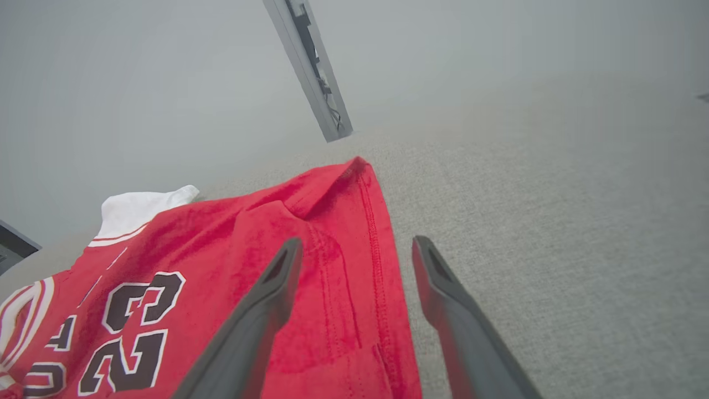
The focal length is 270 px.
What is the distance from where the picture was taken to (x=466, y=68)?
22.40 inches

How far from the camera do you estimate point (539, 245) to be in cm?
15.8

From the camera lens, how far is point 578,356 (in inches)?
4.63

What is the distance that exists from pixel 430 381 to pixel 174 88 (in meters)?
0.71

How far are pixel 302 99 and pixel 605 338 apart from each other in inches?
24.62

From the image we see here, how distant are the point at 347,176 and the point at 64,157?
0.83 metres

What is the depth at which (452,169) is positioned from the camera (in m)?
0.23

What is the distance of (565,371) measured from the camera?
0.12 m

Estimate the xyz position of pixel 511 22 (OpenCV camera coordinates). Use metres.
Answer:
(0.303, -0.379, 0.511)

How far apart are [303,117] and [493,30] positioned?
1.396 ft

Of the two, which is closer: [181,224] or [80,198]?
[181,224]

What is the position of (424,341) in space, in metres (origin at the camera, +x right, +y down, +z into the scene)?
(0.036, 0.062, 0.140)

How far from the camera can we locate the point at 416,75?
1.906 feet

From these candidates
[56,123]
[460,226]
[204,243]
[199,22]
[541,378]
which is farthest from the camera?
[56,123]

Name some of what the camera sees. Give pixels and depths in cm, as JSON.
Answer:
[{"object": "metal post", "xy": [311, 60], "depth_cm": 56.2}]

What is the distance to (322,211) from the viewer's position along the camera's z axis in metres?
0.23

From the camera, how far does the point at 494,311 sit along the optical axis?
14.0 cm

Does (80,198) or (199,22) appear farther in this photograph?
(80,198)
